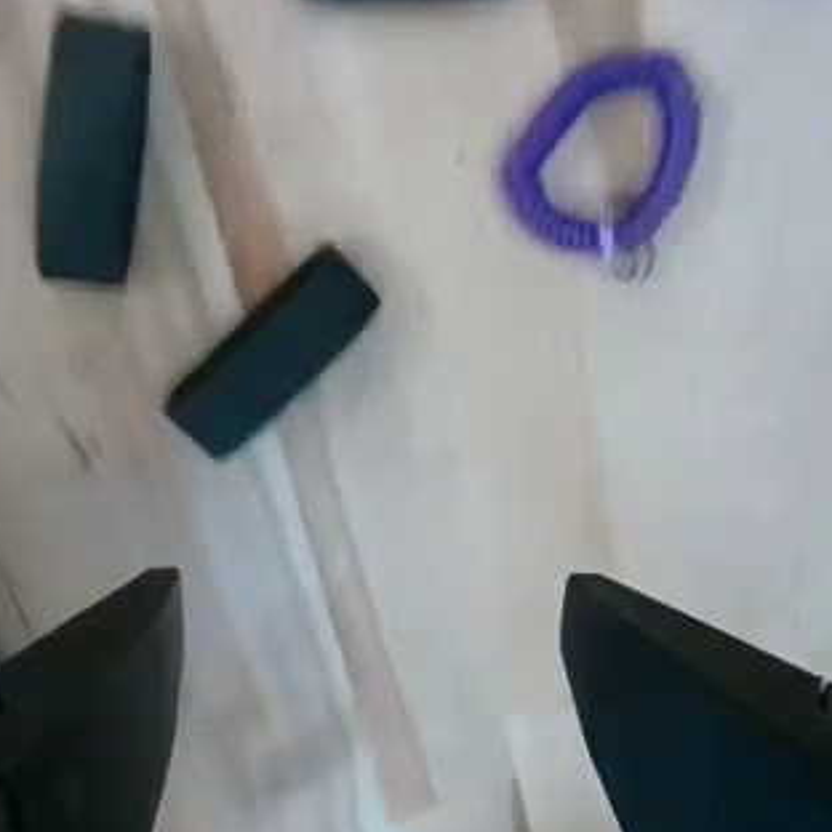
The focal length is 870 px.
The length of the small black block at pixel (308, 321) is what? Use a full sentence. The overall length of the small black block at pixel (308, 321) works out to 5.7cm.
How wide is the purple coil at pixel (633, 70) where the fingers would close on it? Use a full sentence. For the purple coil at pixel (633, 70), the width is 4.3cm.
How wide do my fingers need to spread to hold the small black block at pixel (308, 321)? Use a full sentence. Edge to edge, the small black block at pixel (308, 321) spans 2.1cm.
How far is the small black block at pixel (308, 321) to the purple coil at pixel (633, 70)? Use a full sentence. The actual distance between the small black block at pixel (308, 321) and the purple coil at pixel (633, 70) is close to 10.4cm.
